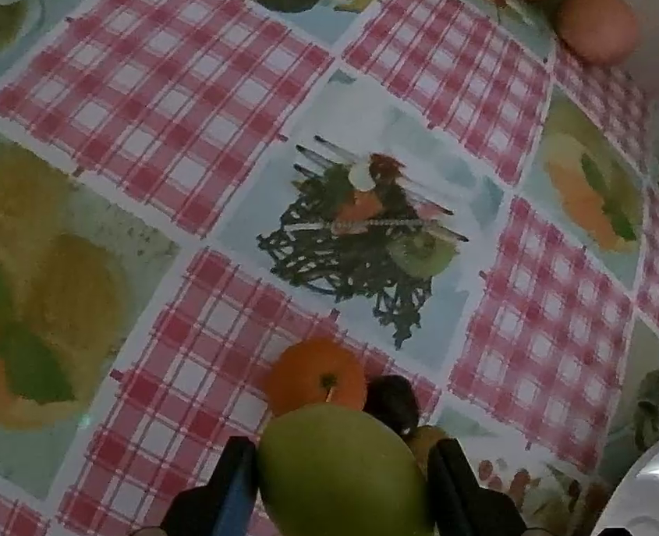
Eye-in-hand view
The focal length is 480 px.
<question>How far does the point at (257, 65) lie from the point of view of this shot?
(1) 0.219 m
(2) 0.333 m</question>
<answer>1</answer>
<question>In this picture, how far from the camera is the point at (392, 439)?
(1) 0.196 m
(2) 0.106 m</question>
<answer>2</answer>
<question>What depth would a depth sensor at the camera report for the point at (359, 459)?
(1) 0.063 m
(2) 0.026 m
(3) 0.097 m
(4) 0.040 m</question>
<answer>3</answer>
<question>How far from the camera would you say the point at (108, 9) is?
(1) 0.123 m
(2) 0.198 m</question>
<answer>2</answer>
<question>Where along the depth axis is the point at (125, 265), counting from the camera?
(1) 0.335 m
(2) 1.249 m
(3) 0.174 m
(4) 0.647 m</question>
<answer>3</answer>
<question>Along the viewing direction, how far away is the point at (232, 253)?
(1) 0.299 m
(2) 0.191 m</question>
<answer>2</answer>
